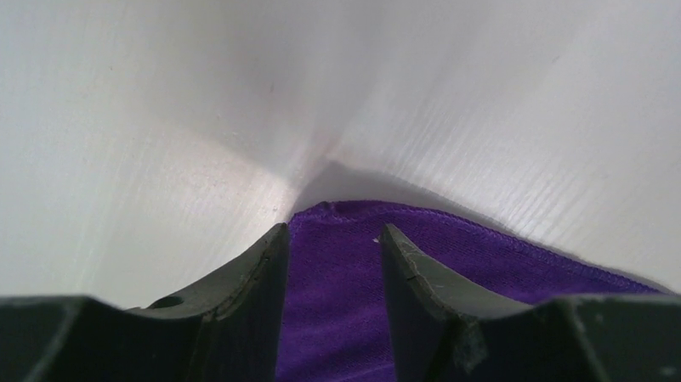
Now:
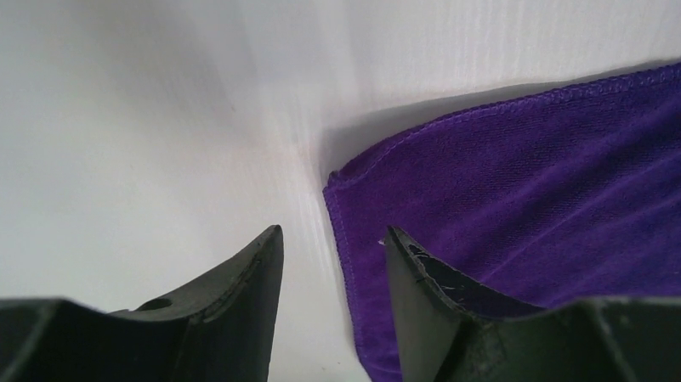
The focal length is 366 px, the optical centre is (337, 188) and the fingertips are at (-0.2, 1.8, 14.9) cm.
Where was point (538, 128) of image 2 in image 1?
[487, 261]
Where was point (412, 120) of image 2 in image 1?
[408, 199]
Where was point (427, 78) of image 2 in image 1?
[442, 173]
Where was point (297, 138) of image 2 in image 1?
[305, 154]
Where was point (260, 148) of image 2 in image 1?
[268, 141]
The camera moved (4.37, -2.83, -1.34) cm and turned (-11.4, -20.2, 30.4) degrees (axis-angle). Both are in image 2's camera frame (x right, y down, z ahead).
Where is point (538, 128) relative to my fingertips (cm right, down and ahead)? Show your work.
In image 1: (487, 261)
Lens distortion: small
Corrected for the turn = (487, 261) rotated by (11.4, 20.2, -30.4) degrees = (668, 51)
Shift in x = 668 - 538 = 130 px
Pixels from centre = 668 - 337 = 331 px
Depth = (focal length * move right - pixels from centre * move ahead) / shift = (366 * 4.37 - 331 * (-1.34)) / 130 = (1599.42 - (-443.54)) / 130 = 2042.96 / 130 = 15.7 cm
Right of the camera = (x - centre x) * depth / focal length = (538 - 337) * 15.7 / 366 = 8.6 cm
Down from the camera = (y - centre y) * depth / focal length = (128 - 188) * 15.7 / 366 = -2.6 cm
From the fingertips = (right, down, depth) - fingertips = (8.6, -2.6, 15.7) - (-0.2, 1.8, 14.9) = (8.8, -4.4, 0.8) cm
Between the fingers? no
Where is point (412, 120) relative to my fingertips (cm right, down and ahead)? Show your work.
In image 1: (408, 199)
Lens distortion: small
Corrected for the turn = (408, 199) rotated by (11.4, 20.2, -30.4) degrees = (530, 43)
Shift in x = 530 - 412 = 118 px
Pixels from centre = 530 - 337 = 193 px
Depth = (focal length * move right - pixels from centre * move ahead) / shift = (366 * 4.37 - 193 * (-1.34)) / 118 = (1599.42 - (-258.62)) / 118 = 1858.04 / 118 = 15.7 cm
Right of the camera = (x - centre x) * depth / focal length = (412 - 337) * 15.7 / 366 = 3.2 cm
Down from the camera = (y - centre y) * depth / focal length = (120 - 188) * 15.7 / 366 = -2.9 cm
From the fingertips = (right, down, depth) - fingertips = (3.2, -2.9, 15.7) - (-0.2, 1.8, 14.9) = (3.4, -4.7, 0.8) cm
Between the fingers? no
